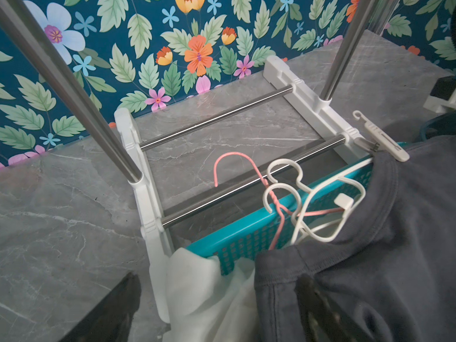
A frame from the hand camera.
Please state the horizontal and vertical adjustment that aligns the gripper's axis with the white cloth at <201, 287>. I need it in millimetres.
18 mm left, 87 mm down.
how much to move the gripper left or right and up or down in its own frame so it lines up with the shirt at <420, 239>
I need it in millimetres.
167 mm right, 32 mm down.
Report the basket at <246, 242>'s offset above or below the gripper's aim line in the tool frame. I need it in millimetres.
89 mm down.
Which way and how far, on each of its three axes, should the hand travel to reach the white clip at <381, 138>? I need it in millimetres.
193 mm right, 16 mm up, 164 mm forward.
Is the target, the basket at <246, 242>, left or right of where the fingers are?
Right.
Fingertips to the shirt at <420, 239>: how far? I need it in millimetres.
About 180 mm.
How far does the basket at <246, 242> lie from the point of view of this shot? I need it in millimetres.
About 236 mm.
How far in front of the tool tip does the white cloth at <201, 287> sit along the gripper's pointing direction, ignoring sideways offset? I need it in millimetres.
About 58 mm.
